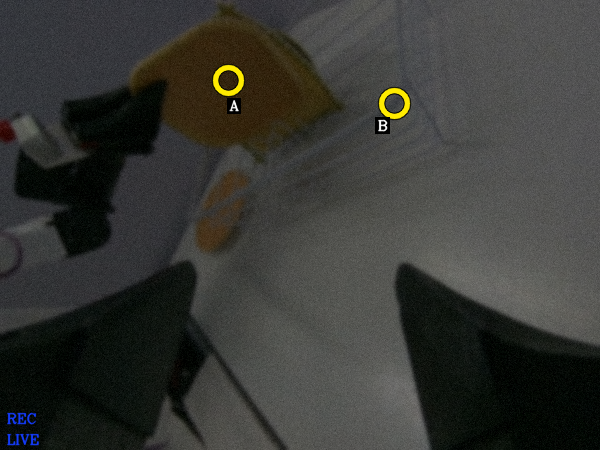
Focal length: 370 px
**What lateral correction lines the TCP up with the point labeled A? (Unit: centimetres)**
left by 10

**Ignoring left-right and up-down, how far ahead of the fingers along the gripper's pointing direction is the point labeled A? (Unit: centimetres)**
36

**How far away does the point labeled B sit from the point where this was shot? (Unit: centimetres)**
33

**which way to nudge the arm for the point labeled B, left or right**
right

